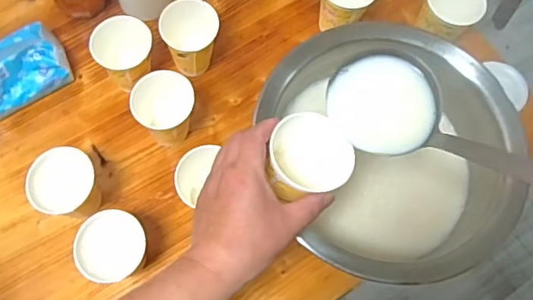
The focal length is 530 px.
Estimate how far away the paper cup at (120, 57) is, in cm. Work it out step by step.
Endpoints: (100, 22), (148, 72)
Actual span ≈ 9.3 cm
Span in pixels = √((148 - 100)² + (72 - 22)²) = 69 px
Distance from the camera = focal length × actual span / span in pixels = 530 × 9.3 / 69 = 71.4 cm
